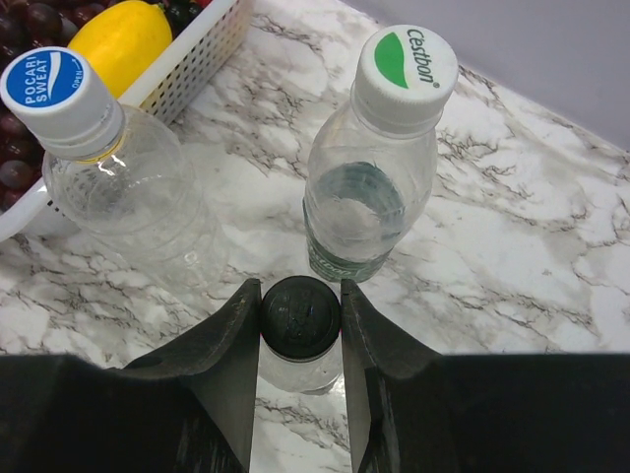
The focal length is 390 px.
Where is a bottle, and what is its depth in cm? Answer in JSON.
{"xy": [372, 162], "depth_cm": 15.5}
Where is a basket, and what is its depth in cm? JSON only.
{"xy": [193, 44], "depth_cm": 27.6}
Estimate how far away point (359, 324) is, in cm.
9.8
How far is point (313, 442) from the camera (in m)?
0.287
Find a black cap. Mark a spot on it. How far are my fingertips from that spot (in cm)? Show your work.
Where the fingertips would meet: at (301, 289), depth ≈ 14.9 cm
Black cap: at (300, 315), depth ≈ 13.1 cm
Forward = object depth - fingertip depth = 13.1 - 14.9 = -1.8 cm
Right of the fingertips ≈ 0.0 cm
Down from the fingertips ≈ 0.6 cm
Total distance = √(forward² + right² + down²) = √((-1.8)² + 0.0² + 0.6²) = 1.9 cm
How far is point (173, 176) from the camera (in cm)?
18.0
